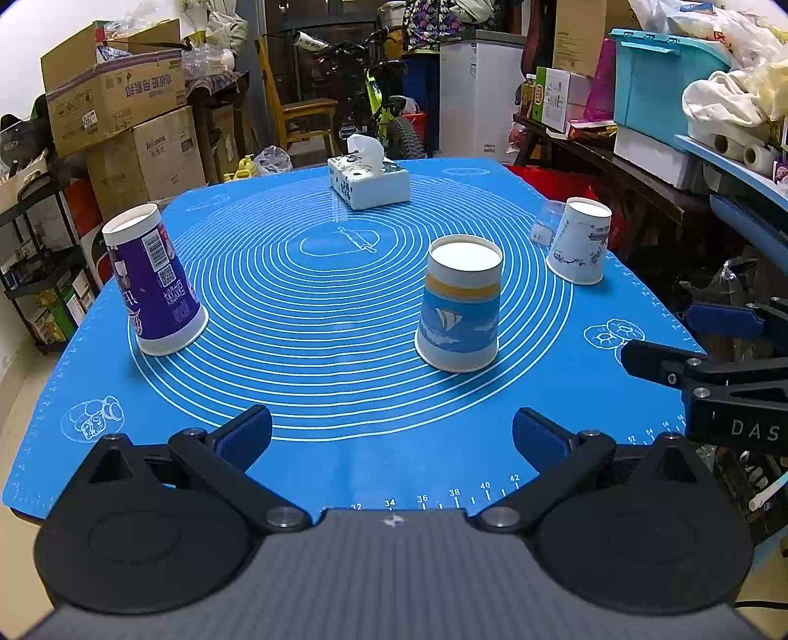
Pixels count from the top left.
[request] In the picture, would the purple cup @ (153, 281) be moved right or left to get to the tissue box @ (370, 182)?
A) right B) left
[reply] A
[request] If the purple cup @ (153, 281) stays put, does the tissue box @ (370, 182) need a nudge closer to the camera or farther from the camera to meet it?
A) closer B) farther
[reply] A
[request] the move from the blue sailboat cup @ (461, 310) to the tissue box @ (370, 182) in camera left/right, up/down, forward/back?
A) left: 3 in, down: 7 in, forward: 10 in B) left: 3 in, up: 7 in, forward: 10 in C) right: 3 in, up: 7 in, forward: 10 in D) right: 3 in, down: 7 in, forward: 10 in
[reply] B
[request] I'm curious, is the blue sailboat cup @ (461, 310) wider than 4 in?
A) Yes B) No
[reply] B
